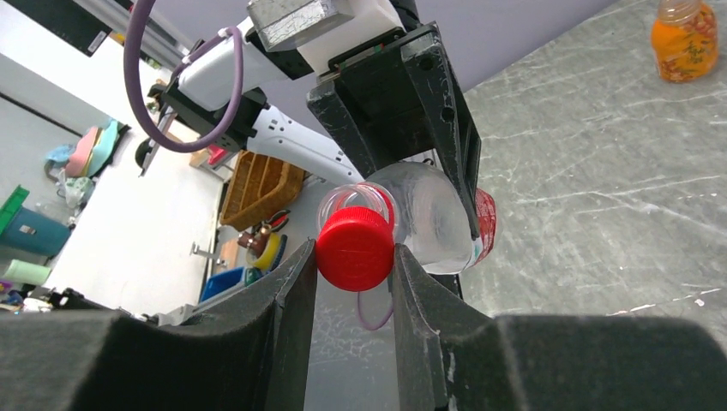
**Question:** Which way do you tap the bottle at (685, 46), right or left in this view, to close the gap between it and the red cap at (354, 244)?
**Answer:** Left.

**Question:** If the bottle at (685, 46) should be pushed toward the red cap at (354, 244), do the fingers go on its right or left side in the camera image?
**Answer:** Right.

